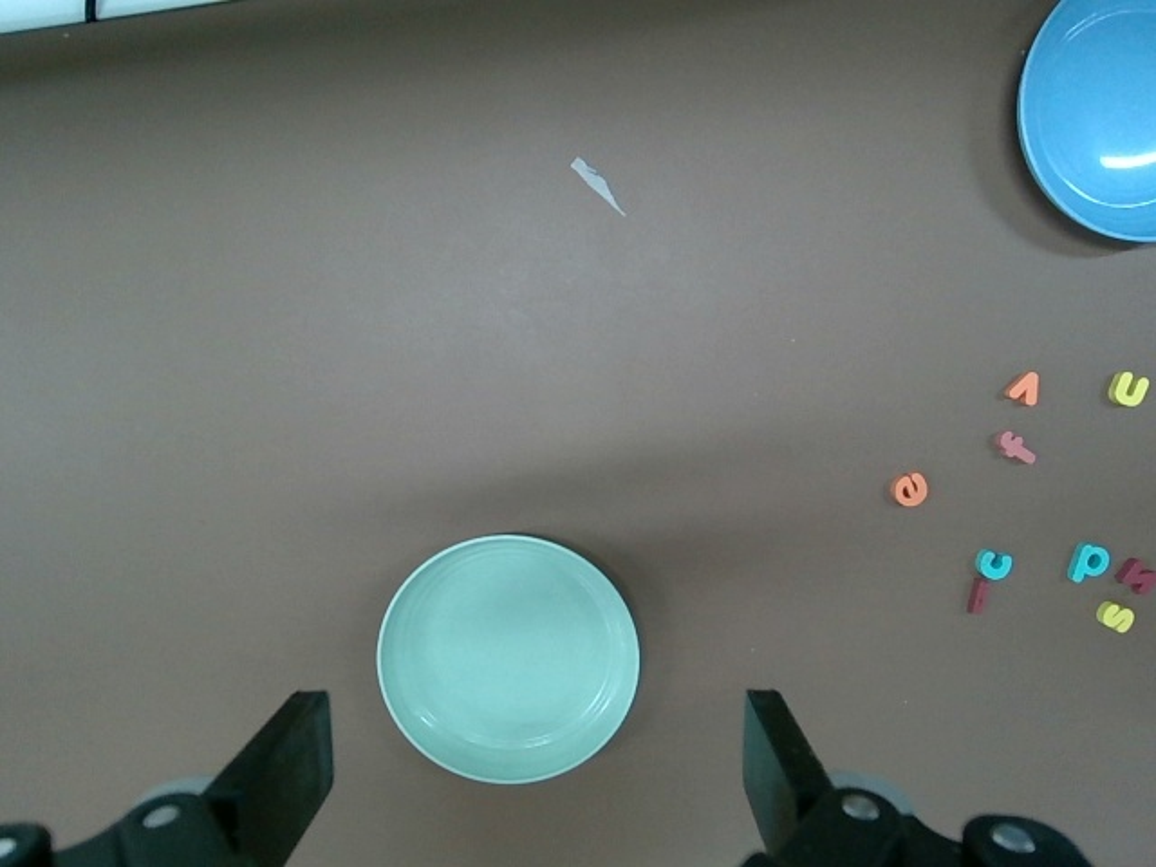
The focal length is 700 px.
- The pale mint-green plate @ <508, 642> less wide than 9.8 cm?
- No.
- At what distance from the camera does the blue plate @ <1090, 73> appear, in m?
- 0.506 m or so.
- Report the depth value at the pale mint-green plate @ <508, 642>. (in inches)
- That's 21.6 in.
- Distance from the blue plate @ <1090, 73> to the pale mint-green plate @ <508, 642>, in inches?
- Straight line: 23.8 in.
